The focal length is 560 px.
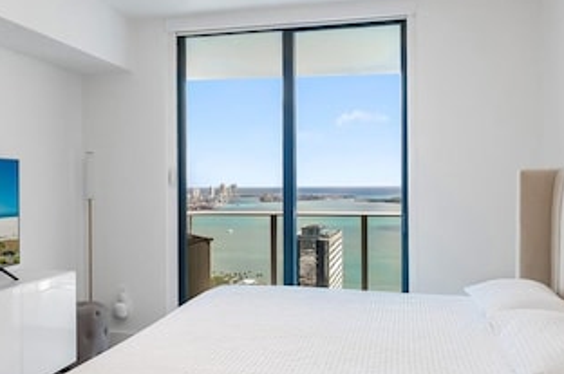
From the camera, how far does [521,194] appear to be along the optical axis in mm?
3151

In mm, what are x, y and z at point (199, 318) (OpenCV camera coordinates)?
(-388, 616, 2612)

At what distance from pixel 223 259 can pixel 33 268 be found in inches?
58.5

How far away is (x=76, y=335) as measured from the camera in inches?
156

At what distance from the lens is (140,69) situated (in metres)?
4.50

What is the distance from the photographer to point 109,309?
177 inches

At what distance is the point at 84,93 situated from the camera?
4621mm

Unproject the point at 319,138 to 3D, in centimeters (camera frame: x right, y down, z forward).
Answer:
(28, -38, 437)

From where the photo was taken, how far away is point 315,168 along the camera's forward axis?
4.38 m

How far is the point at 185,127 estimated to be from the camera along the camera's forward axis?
460 cm

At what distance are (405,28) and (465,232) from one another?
1.54 metres

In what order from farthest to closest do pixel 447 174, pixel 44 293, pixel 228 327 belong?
1. pixel 447 174
2. pixel 44 293
3. pixel 228 327

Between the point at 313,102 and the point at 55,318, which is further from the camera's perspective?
the point at 313,102

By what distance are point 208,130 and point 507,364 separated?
3.14m

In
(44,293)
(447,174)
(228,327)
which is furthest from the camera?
(447,174)

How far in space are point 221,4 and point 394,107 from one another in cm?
149

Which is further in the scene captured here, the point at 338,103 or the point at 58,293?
the point at 338,103

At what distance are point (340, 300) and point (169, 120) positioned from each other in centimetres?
223

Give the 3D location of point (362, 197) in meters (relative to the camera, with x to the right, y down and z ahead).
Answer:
(0.61, 0.08, 4.35)

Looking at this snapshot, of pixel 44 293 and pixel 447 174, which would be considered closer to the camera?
pixel 44 293

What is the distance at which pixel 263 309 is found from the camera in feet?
9.23

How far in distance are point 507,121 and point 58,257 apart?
346 cm

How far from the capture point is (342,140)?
4.33 metres
